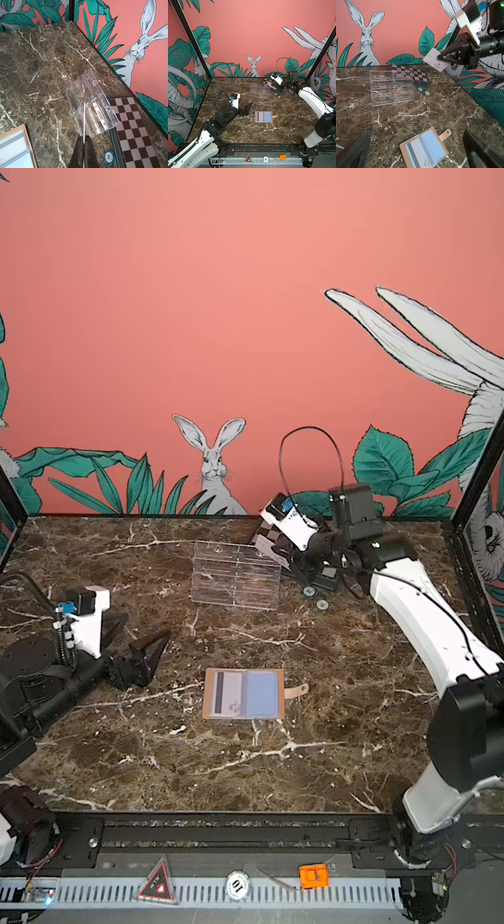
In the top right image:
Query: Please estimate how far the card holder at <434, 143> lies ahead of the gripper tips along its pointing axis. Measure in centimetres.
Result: Approx. 15.6 centimetres.
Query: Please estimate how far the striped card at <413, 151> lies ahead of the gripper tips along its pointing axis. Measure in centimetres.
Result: Approx. 12.4 centimetres.
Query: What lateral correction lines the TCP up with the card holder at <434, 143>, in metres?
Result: 0.072 metres to the right.
